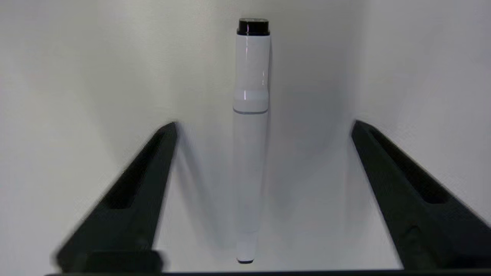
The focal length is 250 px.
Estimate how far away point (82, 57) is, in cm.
11.2
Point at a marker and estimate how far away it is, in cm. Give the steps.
Position in the image: (249, 153)
Endpoints: (233, 140), (266, 141)
Apparent size = √((266 - 233)² + (141 - 140)²) = 33 px
True size ≈ 1.7 cm
Distance = focal length × true size / apparent size = 250 × 1.7 / 33 = 12.9 cm
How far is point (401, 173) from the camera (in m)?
0.087
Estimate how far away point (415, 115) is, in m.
0.128
